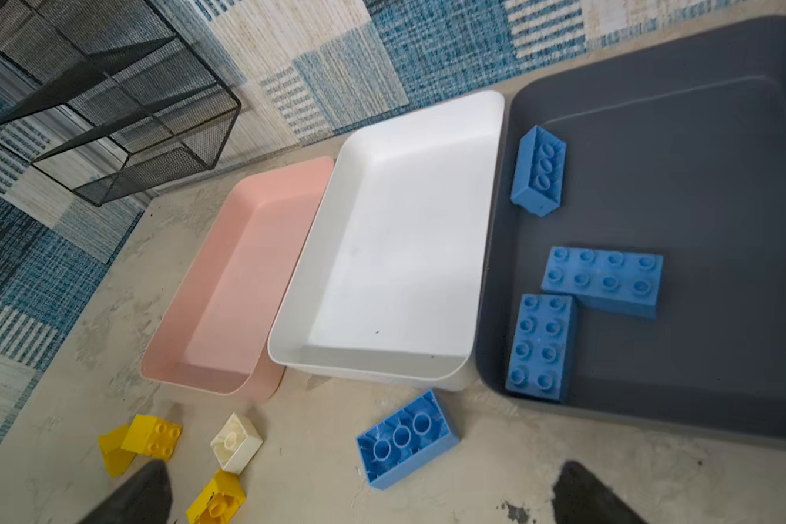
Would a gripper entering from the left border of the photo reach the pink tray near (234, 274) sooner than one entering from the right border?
yes
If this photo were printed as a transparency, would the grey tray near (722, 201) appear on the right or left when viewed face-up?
right
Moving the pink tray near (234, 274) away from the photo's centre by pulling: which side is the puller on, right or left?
left
